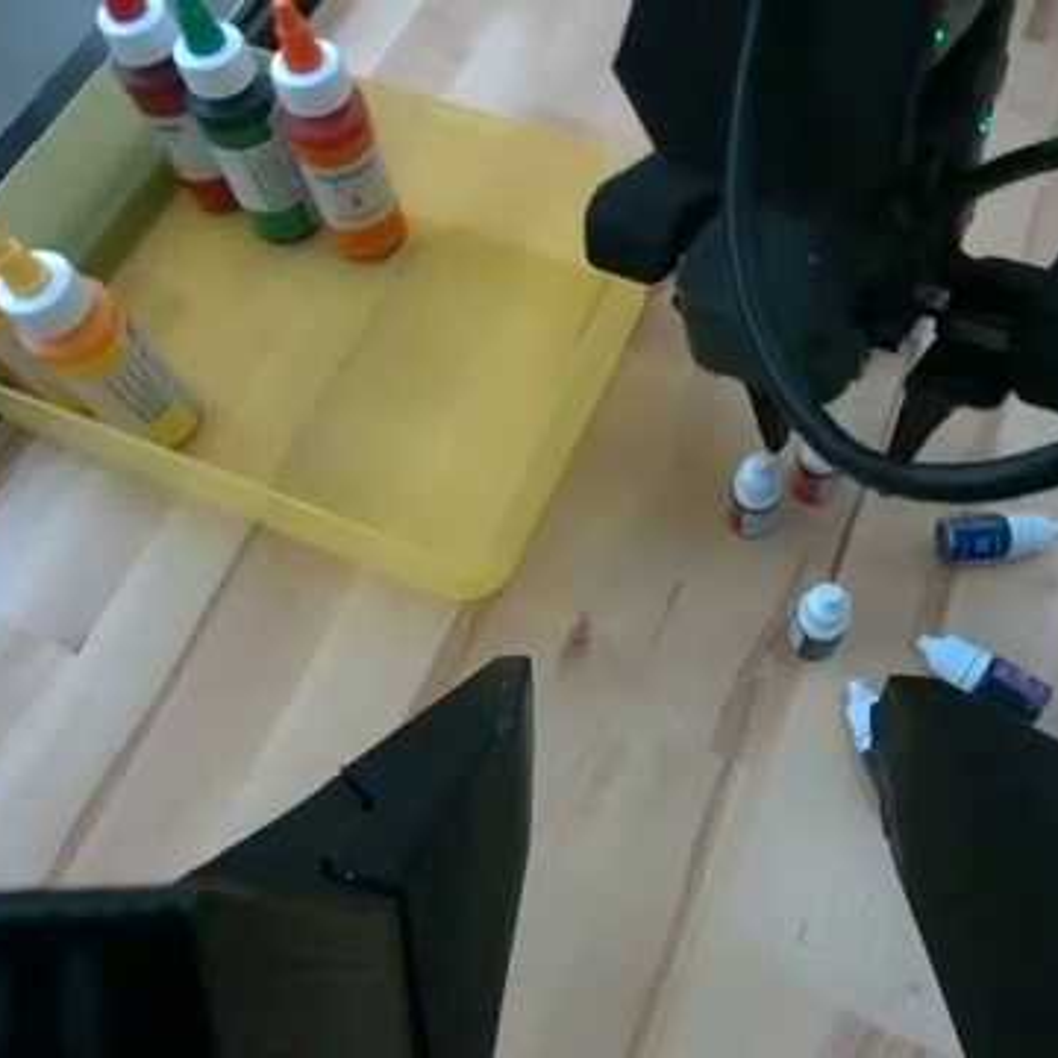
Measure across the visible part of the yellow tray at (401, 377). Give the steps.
Actual size ≈ 26.1 cm
Edges: (10, 174), (594, 400)
Size in the image = sqrt((594 - 10)^2 + (400 - 174)^2) = 626 px
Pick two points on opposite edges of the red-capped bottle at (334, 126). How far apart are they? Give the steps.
Actual size ≈ 3.2 cm
Edges: (294, 143), (368, 113)
Size in the image = sqrt((368 - 294)^2 + (143 - 113)^2) = 80 px
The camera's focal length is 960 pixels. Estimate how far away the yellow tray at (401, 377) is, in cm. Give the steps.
Distance = focal length * actual size / size in the image = 960 * 26.1 / 626 = 40.0 cm
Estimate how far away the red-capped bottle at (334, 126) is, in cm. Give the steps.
Distance = focal length * actual size / size in the image = 960 * 3.2 / 80 = 38.4 cm
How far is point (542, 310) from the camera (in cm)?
42.9
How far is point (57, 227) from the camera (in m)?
0.414
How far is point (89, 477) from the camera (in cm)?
40.0
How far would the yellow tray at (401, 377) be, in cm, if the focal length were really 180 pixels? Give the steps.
Distance = focal length * actual size / size in the image = 180 * 26.1 / 626 = 7.5 cm
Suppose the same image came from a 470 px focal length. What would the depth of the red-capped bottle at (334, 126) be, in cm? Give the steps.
Distance = focal length * actual size / size in the image = 470 * 3.2 / 80 = 18.8 cm
